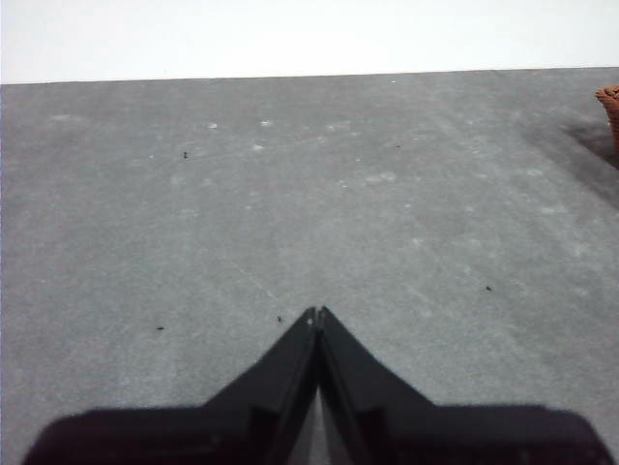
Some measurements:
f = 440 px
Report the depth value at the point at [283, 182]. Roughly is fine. 17 inches.
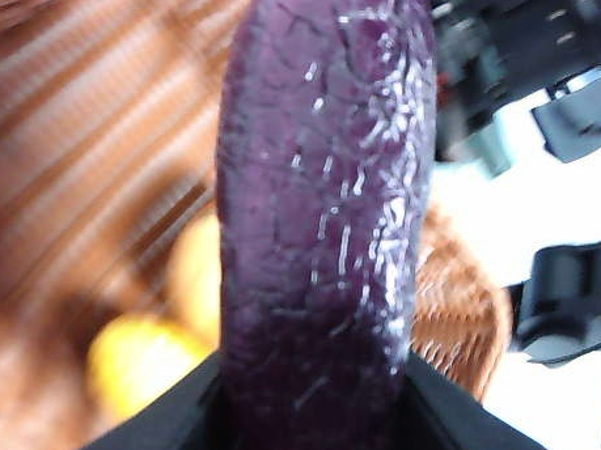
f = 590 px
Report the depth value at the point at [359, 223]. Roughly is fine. 4 inches.
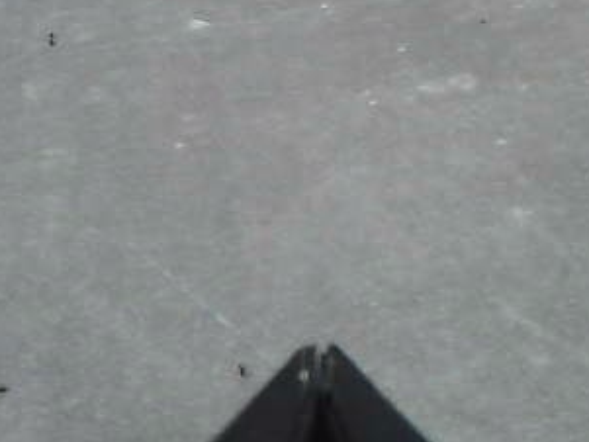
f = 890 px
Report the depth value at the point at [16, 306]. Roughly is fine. 12 inches.
